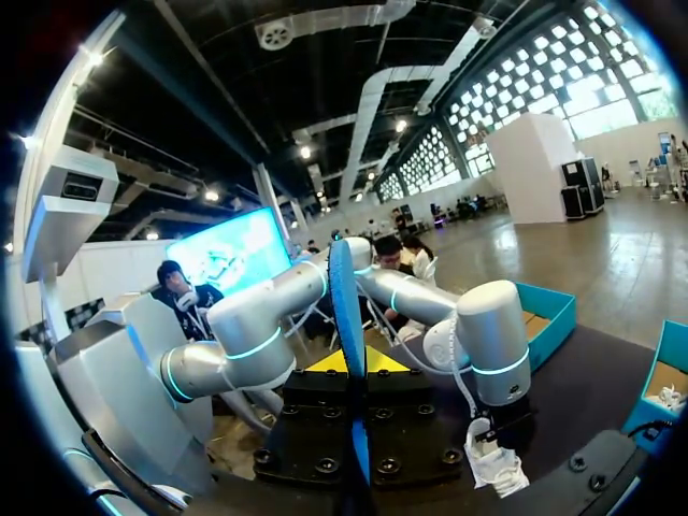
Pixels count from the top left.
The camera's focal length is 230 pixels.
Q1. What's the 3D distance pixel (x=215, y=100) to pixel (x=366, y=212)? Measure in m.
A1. 5.855

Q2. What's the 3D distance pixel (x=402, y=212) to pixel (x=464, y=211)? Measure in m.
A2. 2.279

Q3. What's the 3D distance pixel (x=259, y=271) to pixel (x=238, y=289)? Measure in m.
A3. 0.248

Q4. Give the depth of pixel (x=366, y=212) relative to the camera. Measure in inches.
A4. 298.3

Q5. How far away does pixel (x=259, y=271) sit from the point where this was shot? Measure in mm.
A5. 1797

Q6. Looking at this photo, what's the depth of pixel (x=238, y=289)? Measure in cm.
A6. 170.8

